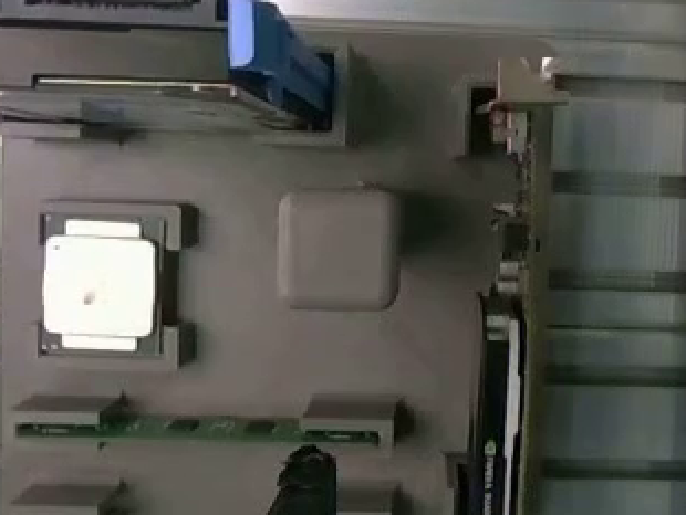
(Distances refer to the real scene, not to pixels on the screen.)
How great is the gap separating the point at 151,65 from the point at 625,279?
0.727ft

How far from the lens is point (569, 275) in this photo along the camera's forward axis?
0.352m

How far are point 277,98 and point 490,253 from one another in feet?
0.470

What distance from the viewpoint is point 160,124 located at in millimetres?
334

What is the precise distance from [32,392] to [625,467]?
24.2cm

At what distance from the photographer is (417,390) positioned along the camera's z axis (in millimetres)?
358

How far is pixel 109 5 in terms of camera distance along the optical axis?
20.6 cm

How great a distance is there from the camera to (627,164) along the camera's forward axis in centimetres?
34.5

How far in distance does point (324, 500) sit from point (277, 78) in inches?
5.02

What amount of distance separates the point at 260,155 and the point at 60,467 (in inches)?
5.83

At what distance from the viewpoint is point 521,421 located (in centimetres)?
27.7

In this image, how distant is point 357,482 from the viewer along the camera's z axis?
0.362 metres

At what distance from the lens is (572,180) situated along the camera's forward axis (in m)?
0.348

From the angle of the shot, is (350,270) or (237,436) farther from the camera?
(237,436)

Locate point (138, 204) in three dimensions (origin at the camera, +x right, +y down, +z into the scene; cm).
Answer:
(-7.8, -2.1, 35.2)

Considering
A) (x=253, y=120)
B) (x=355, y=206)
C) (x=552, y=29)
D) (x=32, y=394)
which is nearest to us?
(x=355, y=206)

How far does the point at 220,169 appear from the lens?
357mm

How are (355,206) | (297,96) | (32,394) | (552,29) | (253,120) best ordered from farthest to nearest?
(32,394) → (552,29) → (253,120) → (297,96) → (355,206)

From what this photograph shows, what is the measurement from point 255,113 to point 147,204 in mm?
109

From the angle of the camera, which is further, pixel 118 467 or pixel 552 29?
pixel 118 467

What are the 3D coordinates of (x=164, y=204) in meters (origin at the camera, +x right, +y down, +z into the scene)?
(-0.067, -0.021, 0.350)

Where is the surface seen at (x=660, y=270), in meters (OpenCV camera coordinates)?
(0.131, 0.006, 0.347)

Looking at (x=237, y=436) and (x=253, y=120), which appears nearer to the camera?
(x=253, y=120)
